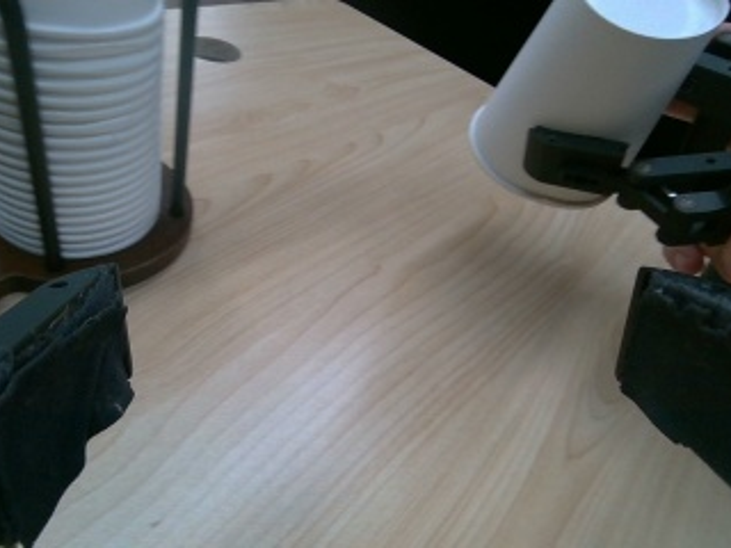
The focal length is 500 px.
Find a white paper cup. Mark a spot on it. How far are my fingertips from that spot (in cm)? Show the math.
Where the fingertips would meet: pixel (366, 283), depth ≈ 11.2 cm
White paper cup: pixel (601, 62), depth ≈ 19.2 cm
Forward = object depth - fingertip depth = 19.2 - 11.2 = 8.0 cm
Right of the fingertips ≈ 9.9 cm
Down from the fingertips ≈ -8.5 cm
Straight-line distance = √(forward² + right² + down²) = √(8.0² + 9.9² + (-8.5)²) = 15.3 cm
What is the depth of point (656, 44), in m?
0.183
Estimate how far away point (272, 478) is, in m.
0.182
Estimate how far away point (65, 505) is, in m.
0.159
